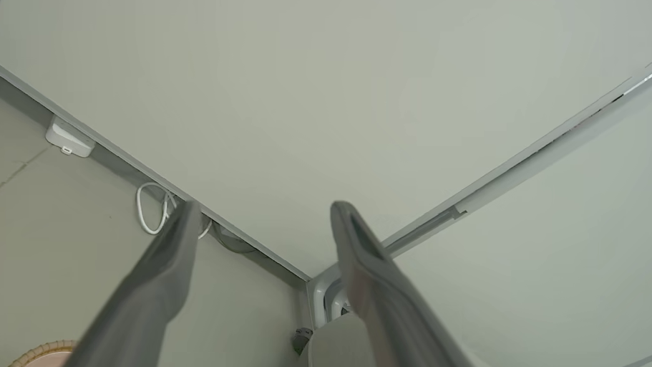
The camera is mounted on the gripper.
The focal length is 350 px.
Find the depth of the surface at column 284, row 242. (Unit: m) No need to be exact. Roughly 0.90 m
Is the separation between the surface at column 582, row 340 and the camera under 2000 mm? Yes
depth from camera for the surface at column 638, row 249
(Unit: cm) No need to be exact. Roughly 101 cm
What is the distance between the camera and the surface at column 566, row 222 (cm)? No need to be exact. Roughly 94 cm
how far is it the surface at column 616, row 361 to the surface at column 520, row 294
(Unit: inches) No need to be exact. Roughly 25 in
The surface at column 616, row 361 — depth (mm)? Roughly 1351 mm
